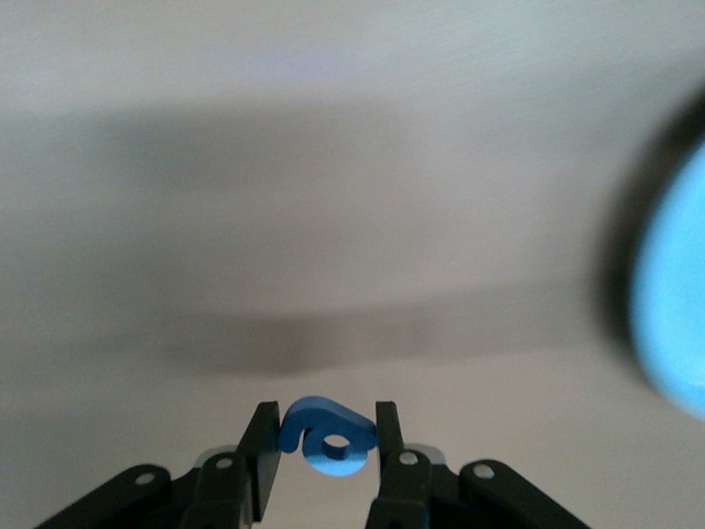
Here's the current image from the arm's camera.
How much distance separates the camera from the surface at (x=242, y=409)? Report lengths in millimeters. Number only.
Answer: 236
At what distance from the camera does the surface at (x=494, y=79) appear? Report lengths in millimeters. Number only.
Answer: 176
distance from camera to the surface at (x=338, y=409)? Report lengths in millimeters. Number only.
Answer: 149
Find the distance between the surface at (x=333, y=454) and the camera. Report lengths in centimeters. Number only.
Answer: 15.1
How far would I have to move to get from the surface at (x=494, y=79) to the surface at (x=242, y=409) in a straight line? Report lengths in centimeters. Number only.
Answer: 20.7
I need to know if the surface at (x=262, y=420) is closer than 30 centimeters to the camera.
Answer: yes
